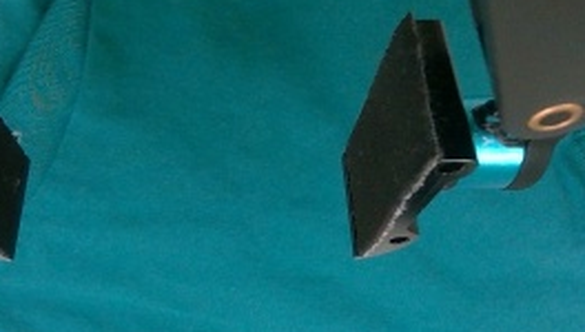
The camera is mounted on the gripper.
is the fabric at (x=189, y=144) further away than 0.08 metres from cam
Yes
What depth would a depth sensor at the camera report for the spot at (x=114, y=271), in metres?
0.166
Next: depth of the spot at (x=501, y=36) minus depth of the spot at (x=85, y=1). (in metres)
-0.065
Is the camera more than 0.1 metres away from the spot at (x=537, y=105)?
No
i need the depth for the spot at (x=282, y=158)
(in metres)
0.160
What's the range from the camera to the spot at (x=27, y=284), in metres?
0.160
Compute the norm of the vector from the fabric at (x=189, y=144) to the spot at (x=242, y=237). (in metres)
0.041
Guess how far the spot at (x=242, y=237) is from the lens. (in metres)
0.171
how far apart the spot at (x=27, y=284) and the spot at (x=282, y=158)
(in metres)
0.102
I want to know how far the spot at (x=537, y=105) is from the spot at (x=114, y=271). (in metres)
0.144
